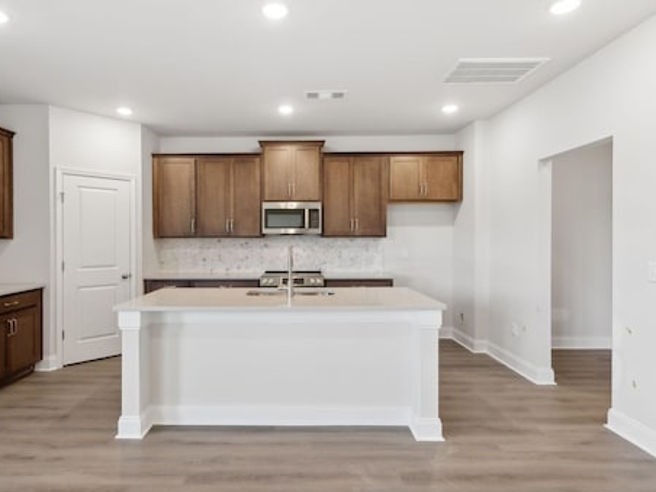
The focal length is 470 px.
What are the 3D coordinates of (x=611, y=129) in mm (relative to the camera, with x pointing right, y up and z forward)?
(1945, 800, 3395)

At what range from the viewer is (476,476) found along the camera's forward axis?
8.61 ft

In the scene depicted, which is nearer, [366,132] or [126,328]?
[126,328]

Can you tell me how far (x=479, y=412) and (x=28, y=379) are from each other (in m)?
3.98

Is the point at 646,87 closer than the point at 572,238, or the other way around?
the point at 646,87

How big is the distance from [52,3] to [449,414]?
3743mm

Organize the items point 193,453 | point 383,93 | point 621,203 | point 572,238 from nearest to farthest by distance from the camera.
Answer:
point 193,453
point 621,203
point 383,93
point 572,238

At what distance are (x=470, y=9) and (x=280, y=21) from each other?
3.72 feet

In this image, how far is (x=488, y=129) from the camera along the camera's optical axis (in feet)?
17.6

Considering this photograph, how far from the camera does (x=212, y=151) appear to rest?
5.89 meters

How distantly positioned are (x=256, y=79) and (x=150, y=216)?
2442 millimetres

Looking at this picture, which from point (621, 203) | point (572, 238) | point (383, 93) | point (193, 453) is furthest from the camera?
point (572, 238)

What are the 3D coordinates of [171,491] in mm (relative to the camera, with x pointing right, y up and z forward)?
(-819, -1284, 2366)

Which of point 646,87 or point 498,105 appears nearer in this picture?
point 646,87

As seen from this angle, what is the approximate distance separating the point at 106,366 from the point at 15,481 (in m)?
2.28

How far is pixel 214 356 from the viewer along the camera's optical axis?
10.6ft

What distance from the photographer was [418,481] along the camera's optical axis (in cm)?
256

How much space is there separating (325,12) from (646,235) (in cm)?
241

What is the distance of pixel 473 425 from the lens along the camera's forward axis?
332cm

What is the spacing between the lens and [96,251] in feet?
15.8

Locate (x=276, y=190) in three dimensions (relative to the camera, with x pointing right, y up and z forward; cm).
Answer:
(-63, 66, 555)

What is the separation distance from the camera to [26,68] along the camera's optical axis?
3.53 m

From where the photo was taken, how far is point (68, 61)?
341cm
